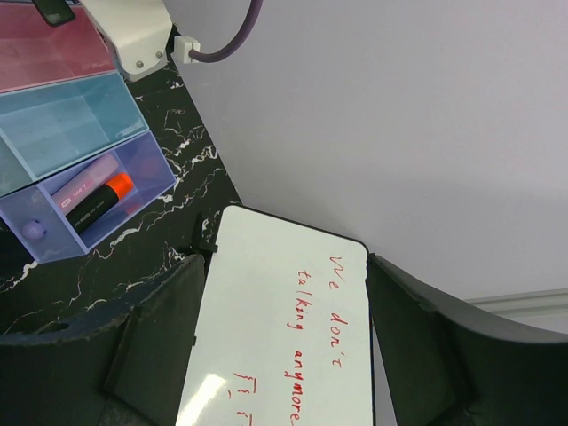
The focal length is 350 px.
Is the separation between the end blue bin at [56, 124] and the tool tip below 0.18 m? No
